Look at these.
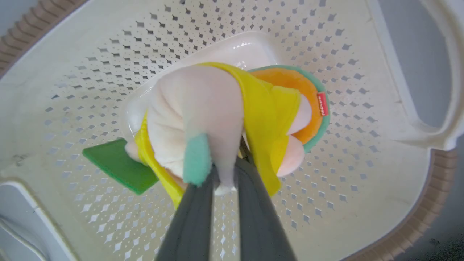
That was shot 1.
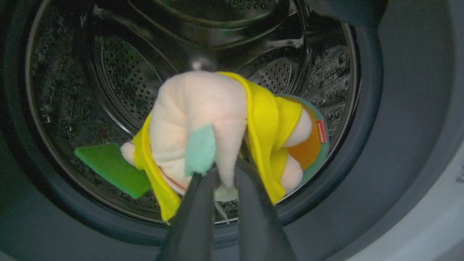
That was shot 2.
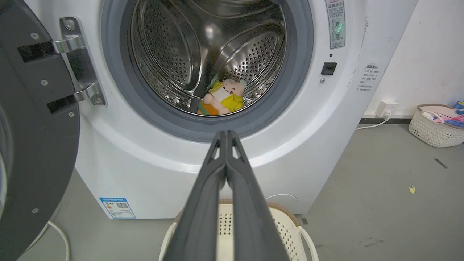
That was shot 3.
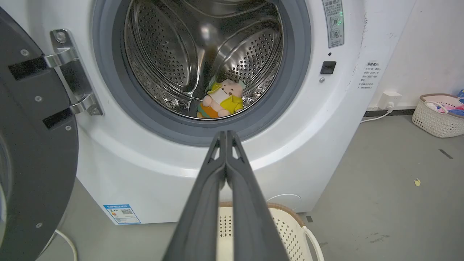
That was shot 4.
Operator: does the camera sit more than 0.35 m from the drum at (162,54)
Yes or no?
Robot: yes
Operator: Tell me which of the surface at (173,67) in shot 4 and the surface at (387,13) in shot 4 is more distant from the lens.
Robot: the surface at (173,67) in shot 4
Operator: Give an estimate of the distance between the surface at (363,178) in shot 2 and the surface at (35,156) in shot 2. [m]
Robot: 0.299 m
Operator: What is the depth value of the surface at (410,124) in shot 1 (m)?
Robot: 0.117 m
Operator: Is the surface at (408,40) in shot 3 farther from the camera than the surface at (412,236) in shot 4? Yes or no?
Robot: yes
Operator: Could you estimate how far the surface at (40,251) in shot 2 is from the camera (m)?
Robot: 0.129 m
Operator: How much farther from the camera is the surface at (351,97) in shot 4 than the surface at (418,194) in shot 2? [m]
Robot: 0.196 m
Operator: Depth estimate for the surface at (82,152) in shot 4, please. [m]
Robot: 0.345 m
